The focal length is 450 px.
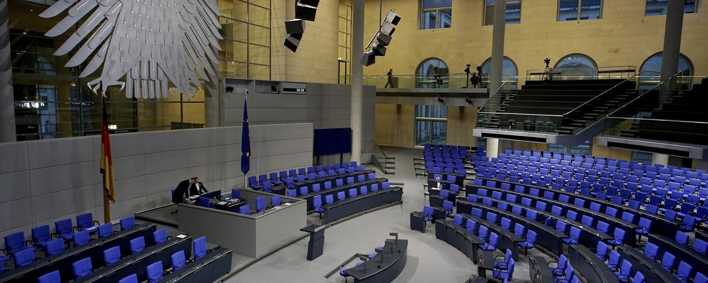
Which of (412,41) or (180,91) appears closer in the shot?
(180,91)

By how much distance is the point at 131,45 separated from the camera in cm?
1234

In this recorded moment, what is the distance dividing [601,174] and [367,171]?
923 centimetres

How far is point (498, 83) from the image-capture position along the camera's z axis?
23.9m

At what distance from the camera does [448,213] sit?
13883 mm

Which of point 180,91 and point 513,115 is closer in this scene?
point 180,91

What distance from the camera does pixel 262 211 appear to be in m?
12.1

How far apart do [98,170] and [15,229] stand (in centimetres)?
246

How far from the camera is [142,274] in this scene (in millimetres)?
8891

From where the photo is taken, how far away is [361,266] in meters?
9.24

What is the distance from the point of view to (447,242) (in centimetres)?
1230

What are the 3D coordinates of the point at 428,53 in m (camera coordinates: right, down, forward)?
(5.07, -5.97, 30.36)

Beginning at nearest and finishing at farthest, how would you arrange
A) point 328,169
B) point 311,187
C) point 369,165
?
point 311,187 < point 328,169 < point 369,165

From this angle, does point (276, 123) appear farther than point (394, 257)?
Yes

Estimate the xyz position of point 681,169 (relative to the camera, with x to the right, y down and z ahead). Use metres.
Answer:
(13.06, 1.13, 17.86)

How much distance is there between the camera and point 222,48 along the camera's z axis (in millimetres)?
19656

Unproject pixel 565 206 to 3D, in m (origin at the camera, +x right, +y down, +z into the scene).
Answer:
(6.26, 1.94, 13.27)

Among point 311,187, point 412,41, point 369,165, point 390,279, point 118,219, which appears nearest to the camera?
point 390,279

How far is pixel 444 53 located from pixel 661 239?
21.4 meters

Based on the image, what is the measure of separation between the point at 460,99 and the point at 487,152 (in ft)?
12.5

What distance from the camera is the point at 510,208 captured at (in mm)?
13531

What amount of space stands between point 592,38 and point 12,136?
1060 inches

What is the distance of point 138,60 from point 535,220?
1211cm
